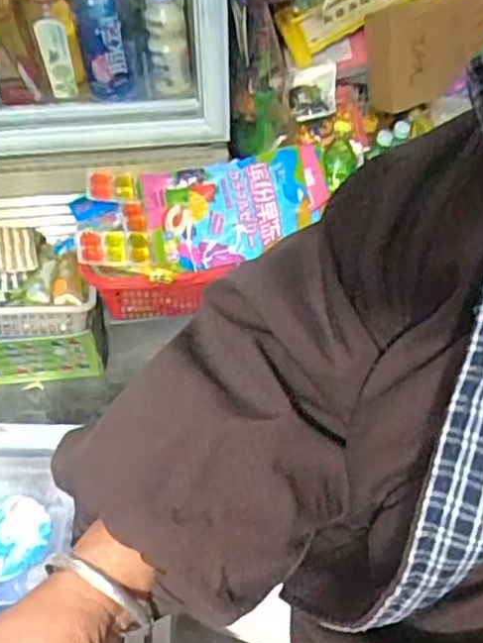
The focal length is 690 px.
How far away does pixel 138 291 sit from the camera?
107.0cm

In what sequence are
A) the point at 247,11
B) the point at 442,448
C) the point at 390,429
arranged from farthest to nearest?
1. the point at 247,11
2. the point at 390,429
3. the point at 442,448

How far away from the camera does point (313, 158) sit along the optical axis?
108.0cm

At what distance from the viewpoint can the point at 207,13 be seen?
102.2cm

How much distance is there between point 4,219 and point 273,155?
1.415ft

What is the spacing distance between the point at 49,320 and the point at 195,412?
77.7 centimetres

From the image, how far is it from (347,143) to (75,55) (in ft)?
1.406

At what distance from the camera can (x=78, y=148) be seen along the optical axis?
1.095 meters

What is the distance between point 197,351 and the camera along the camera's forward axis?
370 mm

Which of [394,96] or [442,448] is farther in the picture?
[394,96]

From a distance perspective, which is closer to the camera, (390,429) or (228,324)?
(390,429)

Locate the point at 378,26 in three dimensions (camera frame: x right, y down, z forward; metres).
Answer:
(0.221, -0.466, 1.170)

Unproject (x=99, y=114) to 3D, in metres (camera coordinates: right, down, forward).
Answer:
(-0.208, -0.302, 1.099)

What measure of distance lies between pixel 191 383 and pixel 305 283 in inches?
3.22

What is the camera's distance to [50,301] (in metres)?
1.060

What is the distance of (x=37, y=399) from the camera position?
113.9 cm

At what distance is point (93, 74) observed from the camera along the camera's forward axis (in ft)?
3.723

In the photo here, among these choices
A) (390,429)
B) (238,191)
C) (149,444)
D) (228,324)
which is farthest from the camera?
(238,191)

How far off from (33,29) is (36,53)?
39 millimetres

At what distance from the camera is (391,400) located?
0.915ft

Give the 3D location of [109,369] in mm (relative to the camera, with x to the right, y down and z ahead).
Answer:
(-217, 81, 1166)

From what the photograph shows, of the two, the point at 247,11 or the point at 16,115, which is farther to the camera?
the point at 16,115

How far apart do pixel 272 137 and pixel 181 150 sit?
14.1cm
